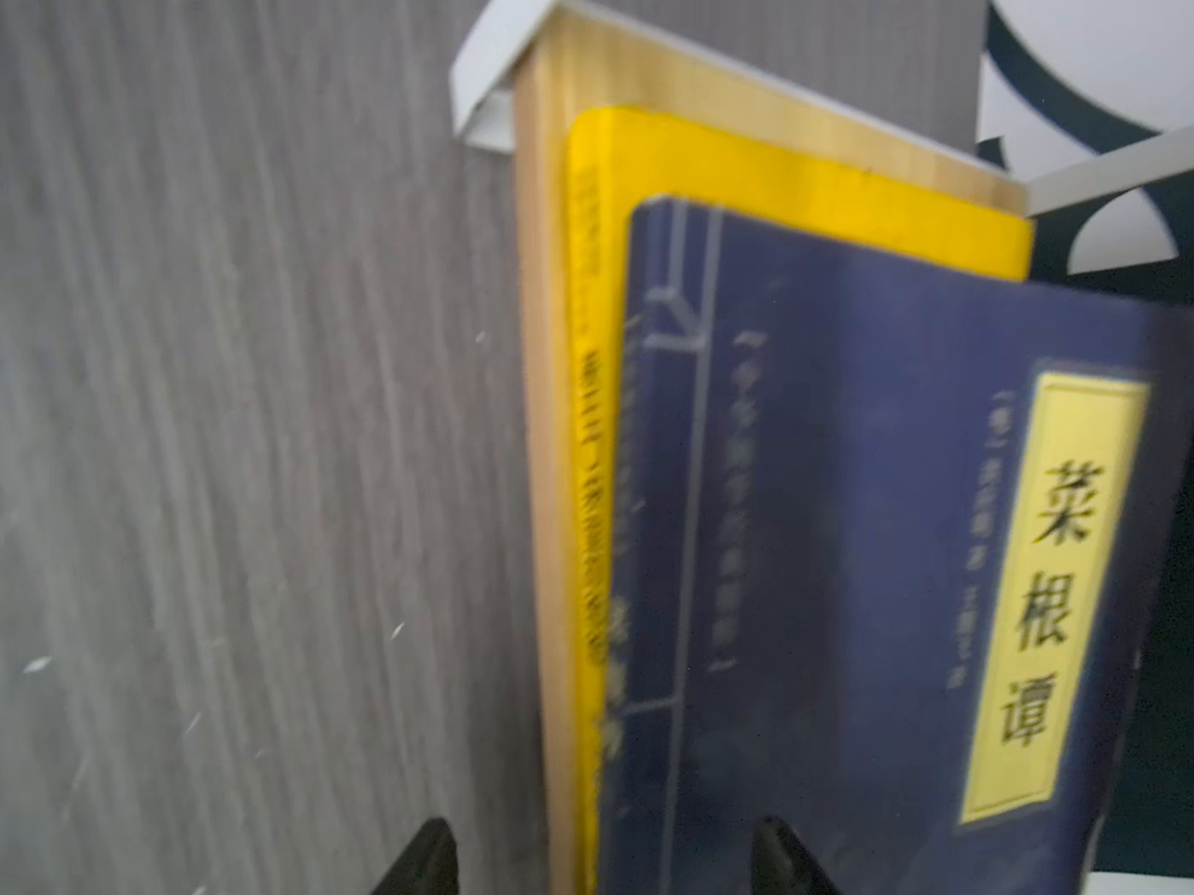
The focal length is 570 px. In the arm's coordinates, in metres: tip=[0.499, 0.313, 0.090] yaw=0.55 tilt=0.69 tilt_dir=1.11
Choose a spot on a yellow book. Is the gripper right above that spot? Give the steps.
Yellow book: at (638, 155)
Spot straight below the gripper: (601, 846)
Offset right in the picture: about 0.017 m
Offset up in the picture: about 0.108 m
Picture right, in the arm's axes = (cos(yaw), sin(yaw)) = (cos(0.55), sin(0.55)) = (0.853, 0.523)
Picture up, in the arm's axes = (-sin(yaw), cos(yaw)) = (-0.523, 0.853)
Move = offset right * picture right + offset up * picture up = 0.017 * (0.853, 0.523) + 0.108 * (-0.523, 0.853) = (-0.042, 0.101) m
Target = tip + move = (0.499, 0.313) + (-0.042, 0.101) = (0.457, 0.414) m
Distance to move = sqrt((-0.042)^2 + 0.101^2) = 0.109 m
Lined up (within 0.02 m)? 0.109 >= 0.02, so no
